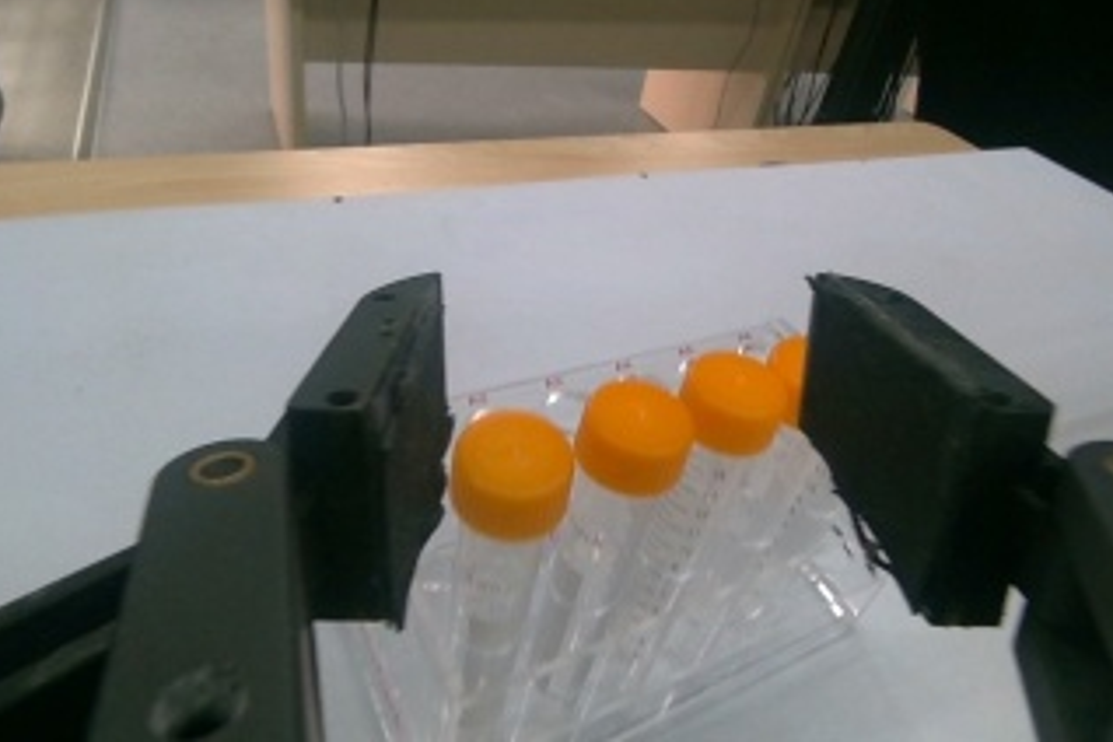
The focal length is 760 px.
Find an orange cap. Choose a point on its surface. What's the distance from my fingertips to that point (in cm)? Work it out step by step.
Where the fingertips would meet: at (616, 335), depth: about 11.2 cm
Orange cap: at (509, 453), depth: about 12.8 cm
Ahead = object depth - fingertip depth = 12.8 - 11.2 = 1.6 cm
Right of the fingertips: about -1.7 cm
Down from the fingertips: about 2.0 cm
Total distance = sqrt(ahead^2 + right^2 + down^2) = sqrt(1.6^2 + (-1.7)^2 + 2.0^2) = 3.1 cm
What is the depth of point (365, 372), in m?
0.079
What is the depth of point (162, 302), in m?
0.329
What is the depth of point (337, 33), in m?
1.487
